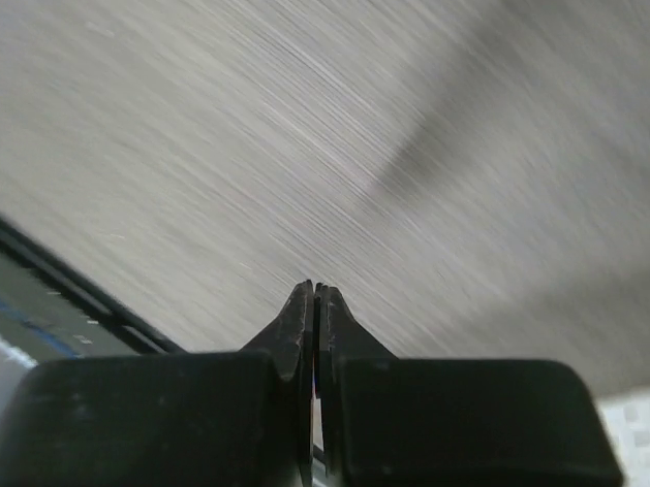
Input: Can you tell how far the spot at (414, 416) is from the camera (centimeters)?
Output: 3.4 cm.
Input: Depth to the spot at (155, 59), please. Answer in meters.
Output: 0.197 m.
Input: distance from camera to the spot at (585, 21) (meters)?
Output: 0.144 m.
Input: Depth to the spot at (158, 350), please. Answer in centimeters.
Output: 32.2 cm.
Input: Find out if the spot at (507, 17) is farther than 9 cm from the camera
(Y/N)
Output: Y.
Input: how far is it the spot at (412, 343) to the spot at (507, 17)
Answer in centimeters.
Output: 17.3 cm.
